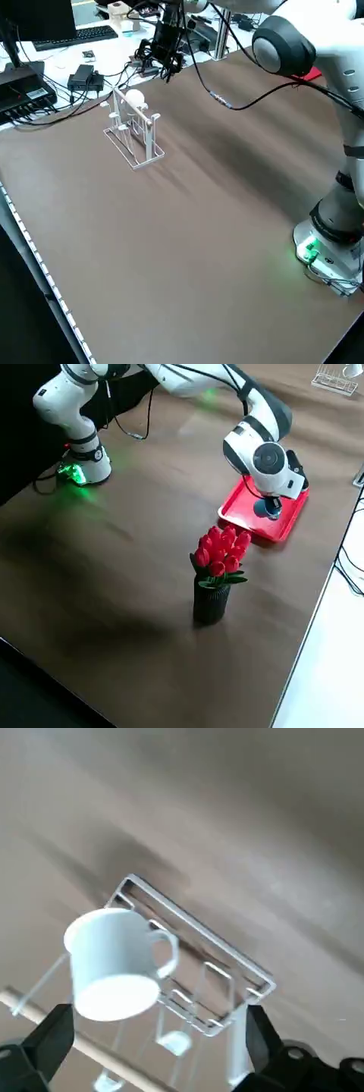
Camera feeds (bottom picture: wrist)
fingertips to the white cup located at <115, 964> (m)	0.069
